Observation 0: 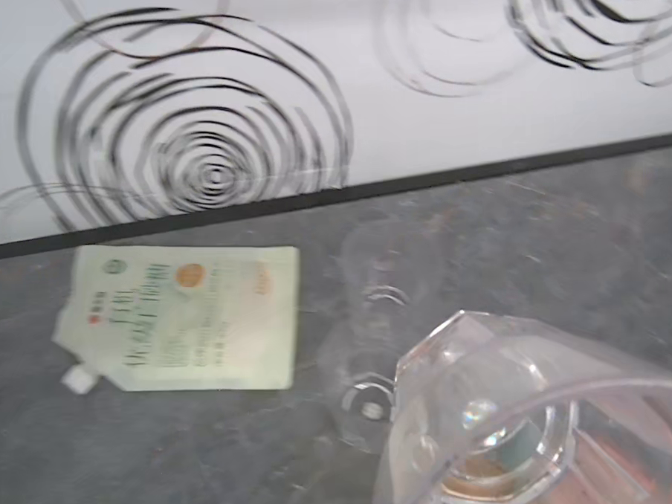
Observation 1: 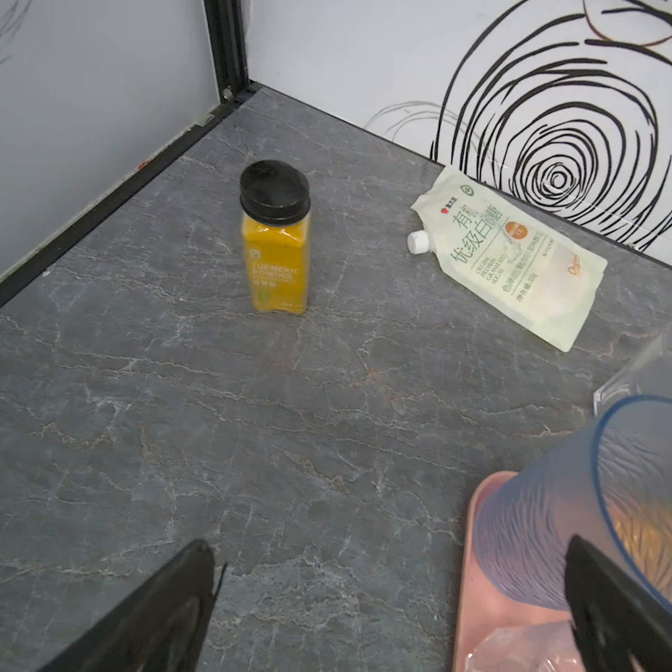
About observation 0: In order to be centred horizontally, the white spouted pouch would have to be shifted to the right.
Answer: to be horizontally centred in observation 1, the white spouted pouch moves left.
